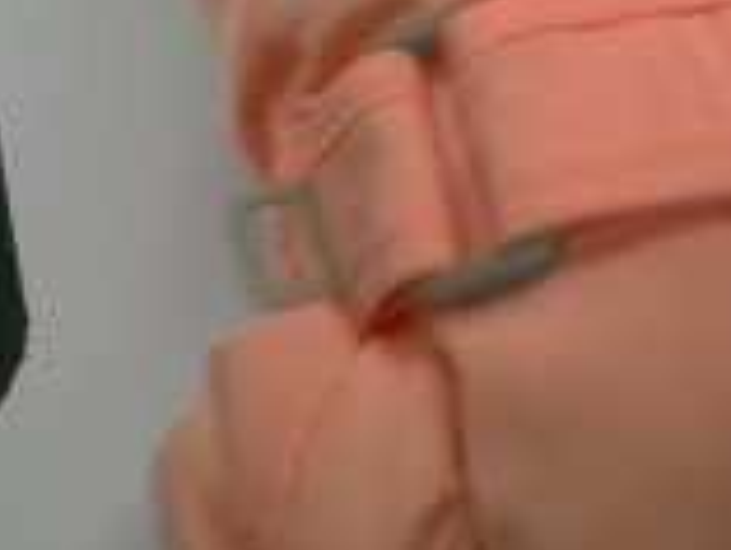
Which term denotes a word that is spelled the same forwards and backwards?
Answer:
A palindrome
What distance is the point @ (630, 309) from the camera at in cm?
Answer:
Estimated at 8.8 cm.
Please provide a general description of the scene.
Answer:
The photo is a blurry close-up of a salmon-coloured fabric item with folds, seams and a strap. Greyish buckle-like hardware is attached to it. A plain, light background and a dark shape at the edge are also visible.
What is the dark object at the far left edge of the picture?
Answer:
It appears to be part of the gripper, seen as a dark, angular shape.
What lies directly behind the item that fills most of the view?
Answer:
A plain, pale grey surface lies behind it.
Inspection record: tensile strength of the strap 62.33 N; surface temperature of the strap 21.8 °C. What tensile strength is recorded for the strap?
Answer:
62.33 N
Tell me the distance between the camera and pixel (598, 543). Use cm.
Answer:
The camera is 8.3 cm from pixel (598, 543).
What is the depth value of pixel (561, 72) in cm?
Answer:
9.5 cm from the camera.
